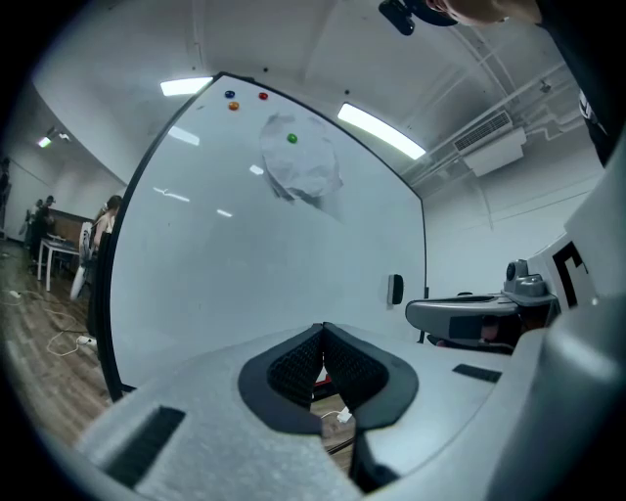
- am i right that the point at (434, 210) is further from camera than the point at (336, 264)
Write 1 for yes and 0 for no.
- 1
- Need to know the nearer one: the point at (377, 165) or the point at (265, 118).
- The point at (265, 118)
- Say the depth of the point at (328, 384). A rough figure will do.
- Around 33 cm
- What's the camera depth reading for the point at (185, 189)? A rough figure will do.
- Around 22 cm
